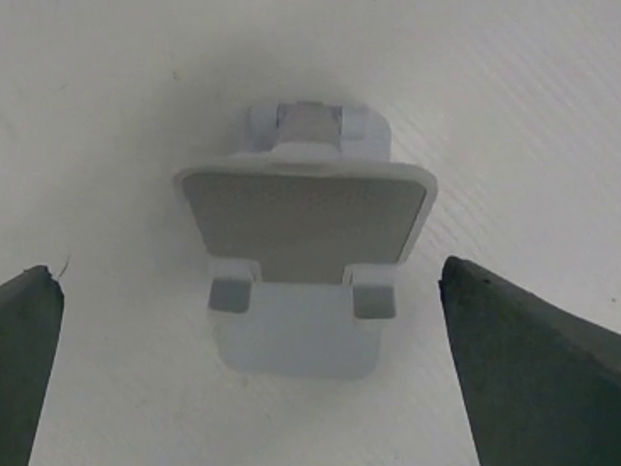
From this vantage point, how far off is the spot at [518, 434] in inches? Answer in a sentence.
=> The depth of the spot at [518, 434] is 4 inches.
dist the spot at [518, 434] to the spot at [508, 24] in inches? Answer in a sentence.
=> Measured in 3D, the distance from the spot at [518, 434] to the spot at [508, 24] is 8 inches.
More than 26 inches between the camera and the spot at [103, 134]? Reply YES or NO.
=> NO
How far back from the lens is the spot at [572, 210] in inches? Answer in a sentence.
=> Relative to the camera, the spot at [572, 210] sits at a depth of 11 inches.
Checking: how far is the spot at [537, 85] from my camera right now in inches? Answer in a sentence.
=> Looking through the camera, the spot at [537, 85] is about 11 inches away.
